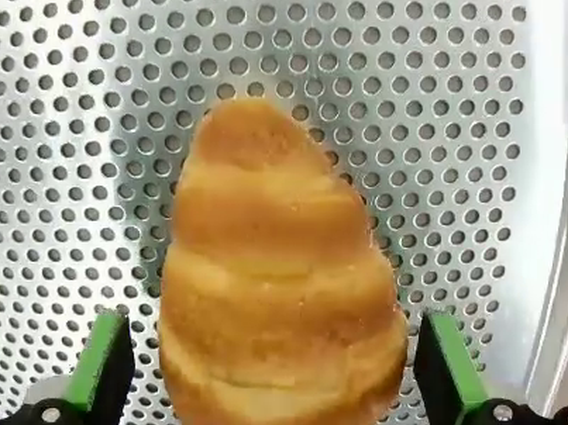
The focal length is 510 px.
Between the spot at pixel [92, 187] and the spot at pixel [79, 410], the one lying at greater depth is the spot at pixel [92, 187].
Between the bread at [279, 297] and the spot at pixel [540, 255], the one lying at greater depth is the spot at pixel [540, 255].
Between the spot at pixel [315, 318] and the spot at pixel [461, 180], the one lying at greater depth is the spot at pixel [461, 180].
